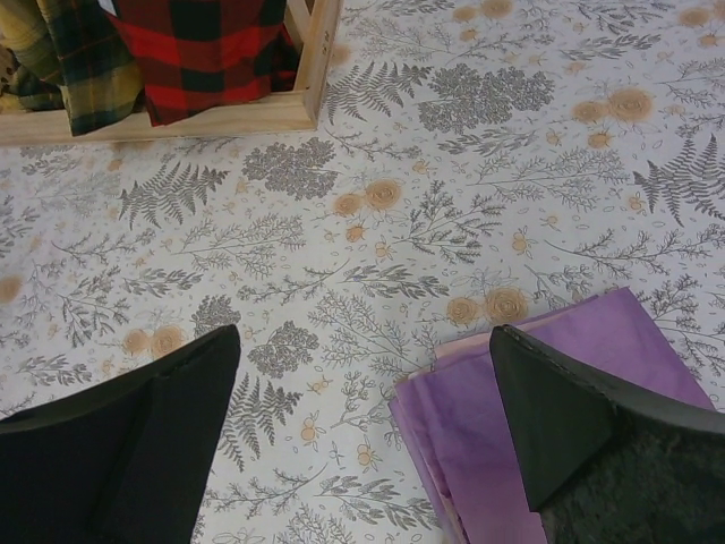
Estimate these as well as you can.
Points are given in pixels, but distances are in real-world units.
Straight-line distance, the point at (477, 96) to the point at (198, 476): 510mm.
The point at (326, 322) is at a depth of 450mm.
The depth offset of the point at (477, 96) relative to the point at (198, 476) is 400mm.
Between the point at (247, 39) and the point at (374, 124), the greater distance from the camera belongs to the point at (374, 124).
From the lens, the point at (649, 24) is about 505mm away.
The distance between the lens and the point at (158, 240) is 540mm.
The segment joining the point at (326, 322) and the point at (158, 240) has a length of 250mm.
Straight-line distance, the point at (649, 24) to the point at (247, 39): 455mm.
